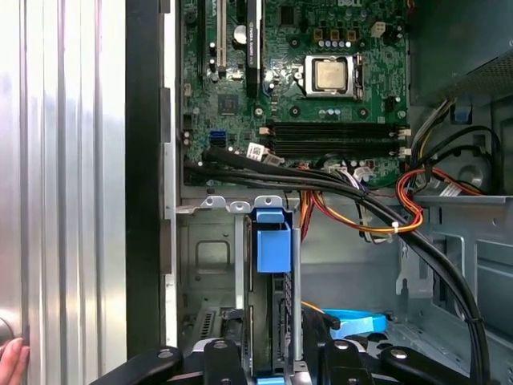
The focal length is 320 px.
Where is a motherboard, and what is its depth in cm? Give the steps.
Location: (292, 83)
Opposite edges: (183, 92), (406, 92)
Span in pixels = 406 - 183 = 223 px
Physical span ~ 24.3 cm
Depth = focal length * physical span / span in pixels = 320 * 24.3 / 223 = 34.9 cm
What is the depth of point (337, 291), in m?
0.357
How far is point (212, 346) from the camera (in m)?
0.109
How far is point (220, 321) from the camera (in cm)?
30.8
